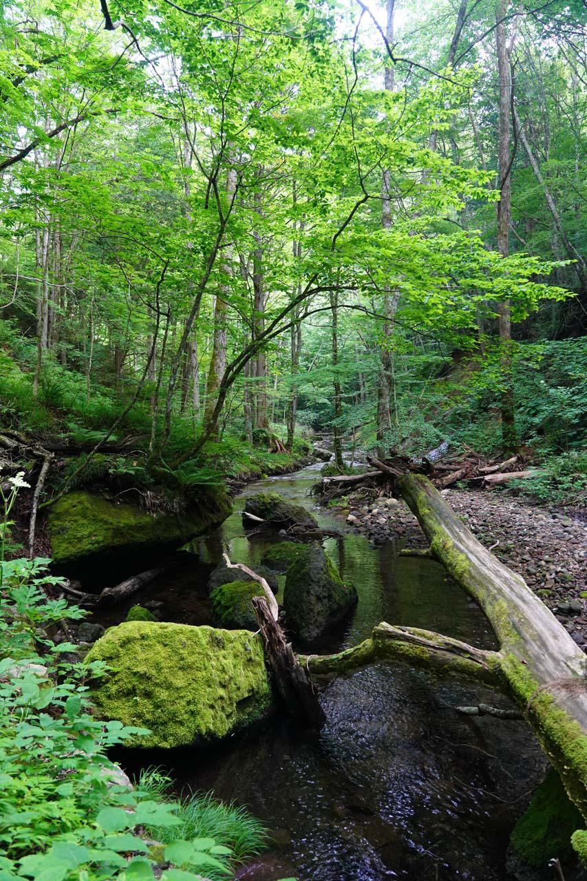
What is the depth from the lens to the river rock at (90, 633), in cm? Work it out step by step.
Opposite edges: (76, 631), (104, 631)
Actual size across the view ~ 33.8 cm
Size in pixels = 104 - 76 = 28 px
Focal length ~ 420 px
Depth = focal length * actual size / size in pixels = 420 * 33.8 / 28 = 507.0 cm
